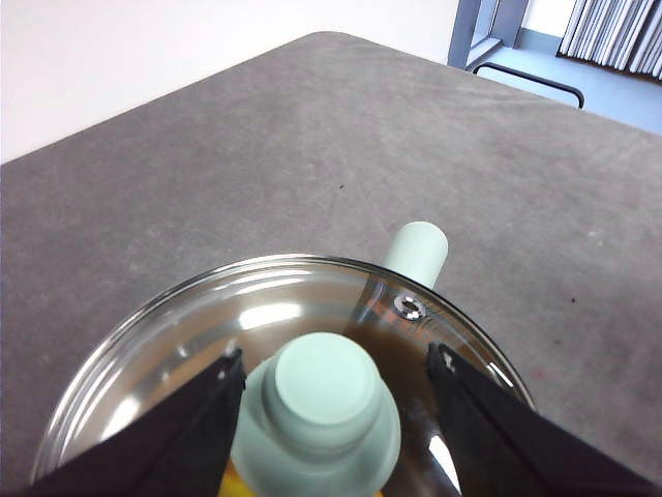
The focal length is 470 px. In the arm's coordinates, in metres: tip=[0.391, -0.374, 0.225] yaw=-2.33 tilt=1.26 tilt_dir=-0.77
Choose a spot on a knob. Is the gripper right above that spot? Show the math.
Knob: pixel (321, 409)
Spot straight below the gripper: (342, 366)
Error right in the image: about -0.005 m
Error up in the image: about -0.012 m
Image right, in the arm's axes = (cos(yaw), sin(yaw)) = (cos(-2.33), sin(-2.33)) = (-0.688, -0.725)
Image up, in the arm's axes = (-sin(yaw), cos(yaw)) = (0.725, -0.688)
Move = error right * image right + error up * image up = -0.005 * (-0.688, -0.725) + (-0.012) * (0.725, -0.688) = (-0.005, 0.012) m
New position = tip + move = (0.391, -0.374) + (-0.005, 0.012) = (0.386, -0.362) m
Distance to move = sqrt((-0.005)^2 + 0.012^2) = 0.013 m
Lined up (within 0.02 m)? 0.013 < 0.02, so yes
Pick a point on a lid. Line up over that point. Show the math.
Lid: pixel (207, 321)
Spot straight below the gripper: (342, 366)
Error right in the image: about -0.052 m
Error up in the image: about 0.049 m
Image right, in the arm's axes = (cos(yaw), sin(yaw)) = (cos(-2.33), sin(-2.33)) = (-0.688, -0.725)
Image up, in the arm's axes = (-sin(yaw), cos(yaw)) = (0.725, -0.688)
Move = error right * image right + error up * image up = -0.052 * (-0.688, -0.725) + 0.049 * (0.725, -0.688) = (0.071, 0.004) m
New position = tip + move = (0.391, -0.374) + (0.071, 0.004) = (0.462, -0.370) m
Distance to move = sqrt(0.071^2 + 0.004^2) = 0.071 m
Lined up before the move (within 0.02 m)? 0.071 >= 0.02, so no
